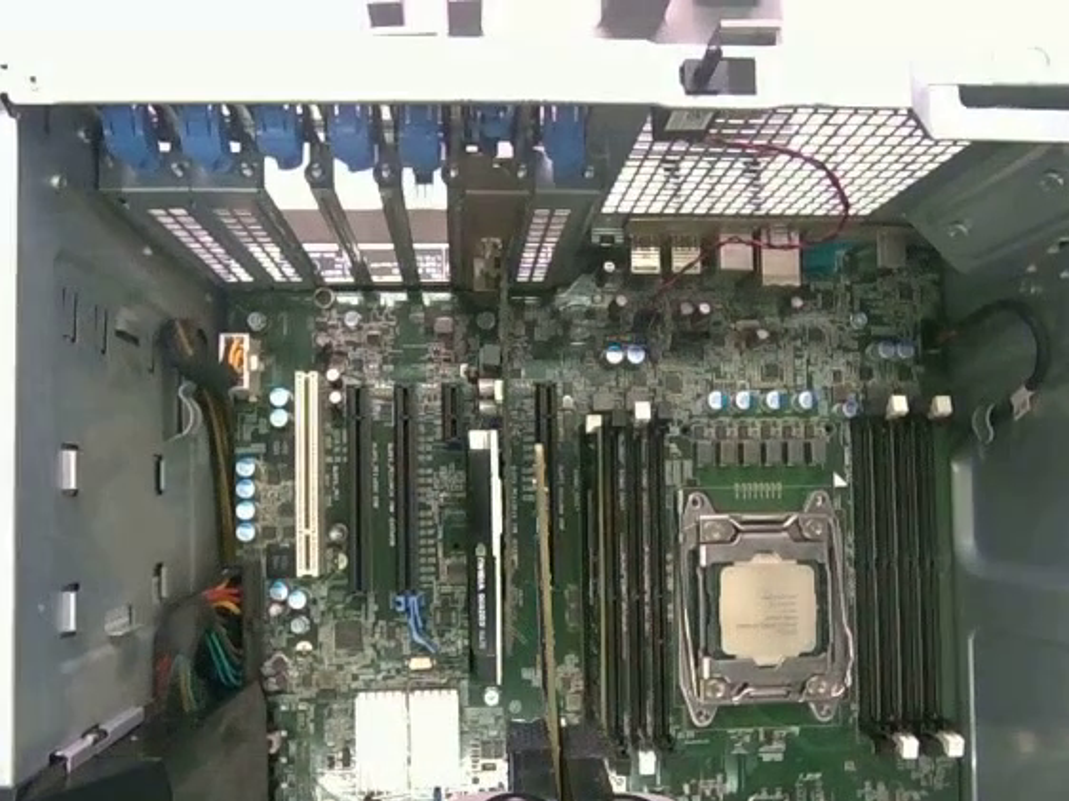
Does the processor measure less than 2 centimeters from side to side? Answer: No
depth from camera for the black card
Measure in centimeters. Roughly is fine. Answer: About 26 centimeters
